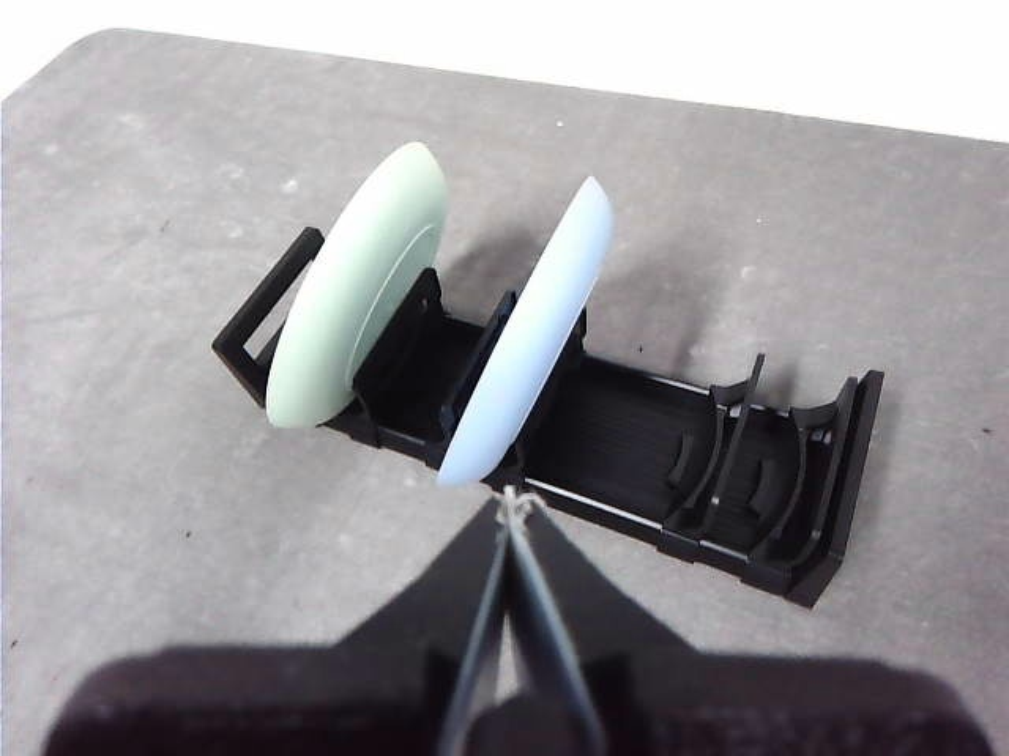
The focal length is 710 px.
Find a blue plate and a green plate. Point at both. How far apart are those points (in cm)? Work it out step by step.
Blue plate: pixel (528, 355), depth: about 31.5 cm
Green plate: pixel (355, 284), depth: about 37.3 cm
Difference in the image plane: about 9.8 cm
Depth difference = 37.3 - 31.5 = 5.8 cm
Total distance = sqrt(difference in the image plane^2 + depth difference^2) = sqrt(9.8^2 + 5.8^2) = 11.4 cm
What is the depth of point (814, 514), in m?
0.366
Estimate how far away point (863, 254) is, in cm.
53.5
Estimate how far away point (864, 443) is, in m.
0.377
